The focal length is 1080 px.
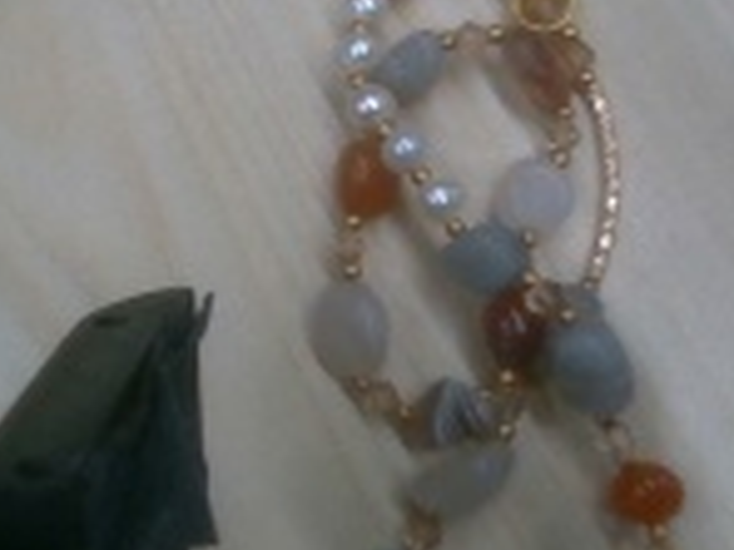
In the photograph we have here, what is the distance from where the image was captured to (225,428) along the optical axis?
126 mm

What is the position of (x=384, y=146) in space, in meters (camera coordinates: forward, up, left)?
(0.130, 0.015, -0.002)

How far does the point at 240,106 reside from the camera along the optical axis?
5.17 inches

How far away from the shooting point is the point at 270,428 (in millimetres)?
126

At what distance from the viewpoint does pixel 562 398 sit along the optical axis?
0.411ft

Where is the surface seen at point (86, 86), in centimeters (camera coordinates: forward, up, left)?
(13.1, 2.3, 3.4)

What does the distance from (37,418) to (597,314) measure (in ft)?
0.232

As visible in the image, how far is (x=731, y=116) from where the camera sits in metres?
0.131

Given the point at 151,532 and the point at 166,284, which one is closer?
the point at 151,532

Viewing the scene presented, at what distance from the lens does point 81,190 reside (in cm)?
13.0

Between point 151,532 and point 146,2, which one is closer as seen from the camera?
point 151,532

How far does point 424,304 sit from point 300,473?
2.4 centimetres

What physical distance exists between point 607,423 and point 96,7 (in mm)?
79

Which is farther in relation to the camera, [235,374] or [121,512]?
[235,374]

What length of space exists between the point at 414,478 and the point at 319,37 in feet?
0.178

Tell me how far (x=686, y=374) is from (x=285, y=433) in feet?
0.157

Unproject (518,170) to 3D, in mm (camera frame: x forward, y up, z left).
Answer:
(130, 13, -18)

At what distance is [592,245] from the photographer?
0.129 m

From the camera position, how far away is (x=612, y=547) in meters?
0.124

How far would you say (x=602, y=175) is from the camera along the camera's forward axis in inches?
5.12

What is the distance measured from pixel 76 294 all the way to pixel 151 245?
1.0 centimetres
